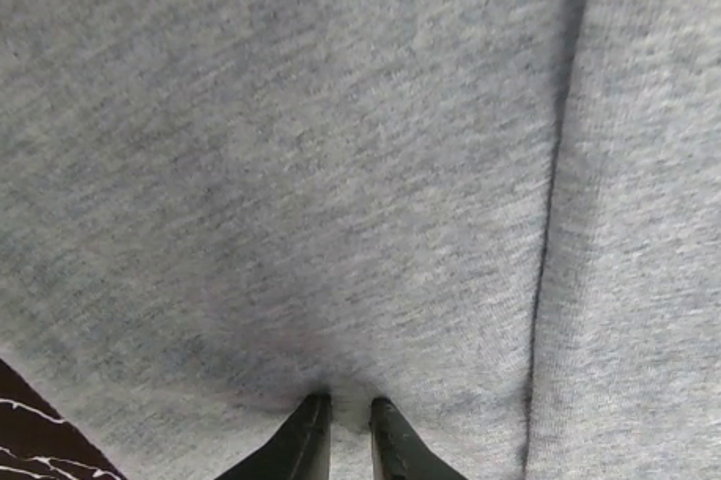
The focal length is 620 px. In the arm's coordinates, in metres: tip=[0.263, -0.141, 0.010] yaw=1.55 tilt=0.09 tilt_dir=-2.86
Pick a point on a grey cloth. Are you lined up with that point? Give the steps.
Grey cloth: pixel (214, 186)
Spot straight below the gripper: (347, 412)
Offset right in the picture ≈ -0.021 m
Offset up in the picture ≈ 0.064 m
Picture right, in the arm's axes = (cos(yaw), sin(yaw)) = (cos(1.55), sin(1.55)) = (0.021, 1.000)
Picture up, in the arm's axes = (-sin(yaw), cos(yaw)) = (-1.000, 0.021)
Move = offset right × picture right + offset up × picture up = -0.021 × (0.021, 1.000) + 0.064 × (-1.000, 0.021) = (-0.064, -0.020) m
Goal = tip + move = (0.263, -0.141) + (-0.064, -0.020) = (0.199, -0.161) m
Distance to move = √((-0.064)² + (-0.020)²) = 0.067 m
Lined up (within 0.02 m)? 0.067 ≥ 0.02, so no
